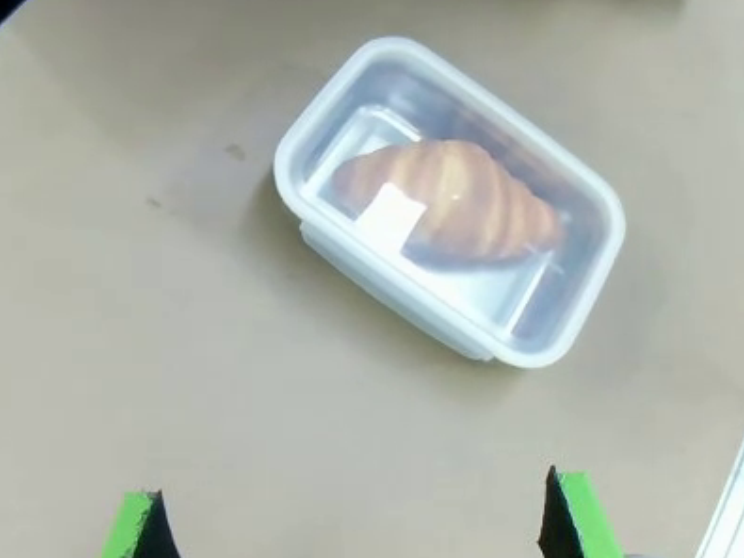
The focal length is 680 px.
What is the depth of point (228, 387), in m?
0.376
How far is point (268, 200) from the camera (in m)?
0.406
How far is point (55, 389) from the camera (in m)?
0.355
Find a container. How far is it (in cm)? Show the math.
Location: (458, 213)
Endpoints: (310, 107), (590, 308)
Size in pixels = √((590 − 310)² + (308 − 107)²) = 345 px
Actual size ≈ 19.3 cm
Distance from the camera = focal length × actual size / size in pixels = 680 × 19.3 / 345 = 38.0 cm
